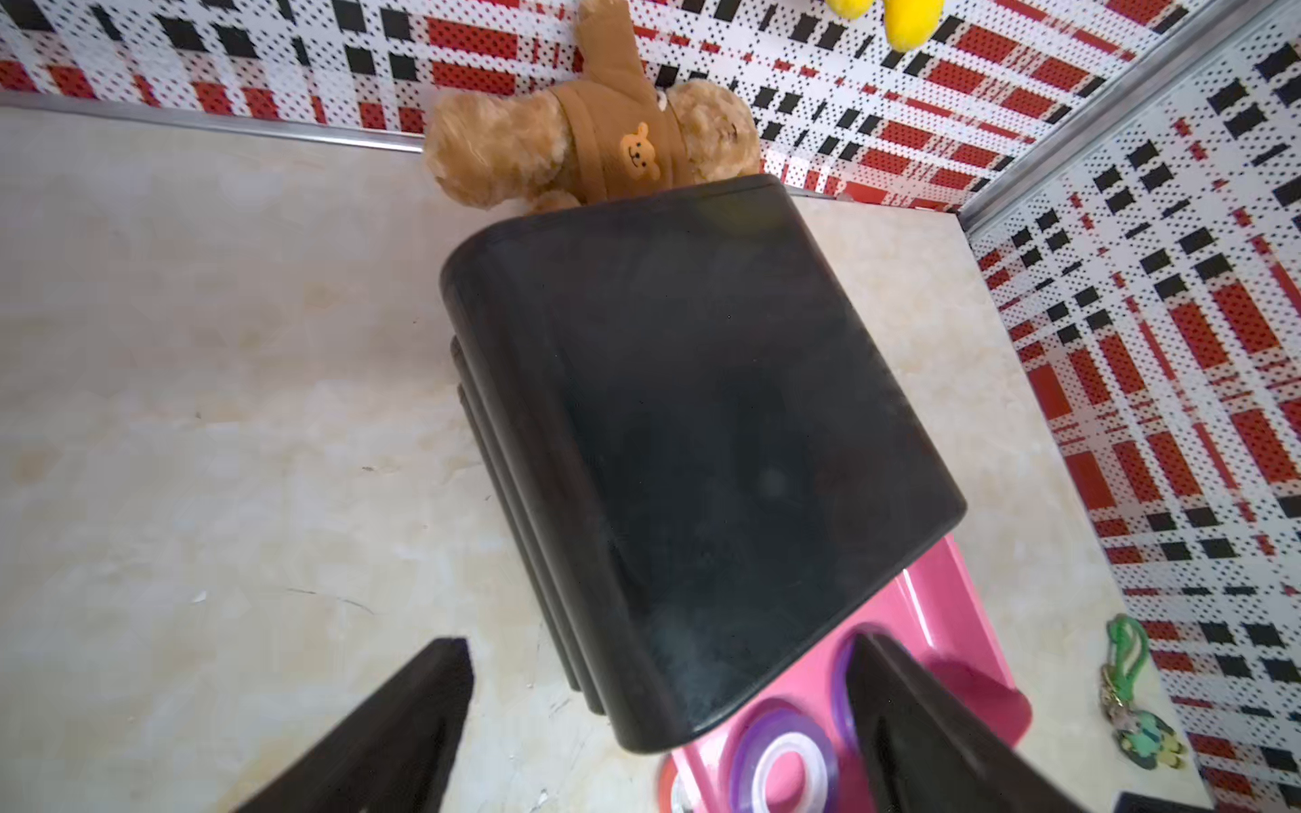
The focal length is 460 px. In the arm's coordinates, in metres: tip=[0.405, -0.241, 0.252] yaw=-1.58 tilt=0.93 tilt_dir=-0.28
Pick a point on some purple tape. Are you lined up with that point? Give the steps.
Purple tape: at (783, 732)
Going straight down, the gripper lands at: (578, 641)
Gap right in the picture ≈ 0.097 m
Gap up in the picture ≈ -0.036 m
Picture right, in the arm's axes = (cos(yaw), sin(yaw)) = (cos(-1.58), sin(-1.58)) = (-0.009, -1.000)
Picture up, in the arm's axes = (-sin(yaw), cos(yaw)) = (1.000, -0.009)
Move = gap right · picture right + gap up · picture up = 0.097 · (-0.009, -1.000) + (-0.036) · (1.000, -0.009) = (-0.037, -0.097) m
Goal = tip + move = (0.405, -0.241) + (-0.037, -0.097) = (0.368, -0.338) m
Distance to move = √((-0.037)² + (-0.097)²) = 0.104 m
Lined up (within 0.02 m)? 0.104 ≥ 0.02, so no
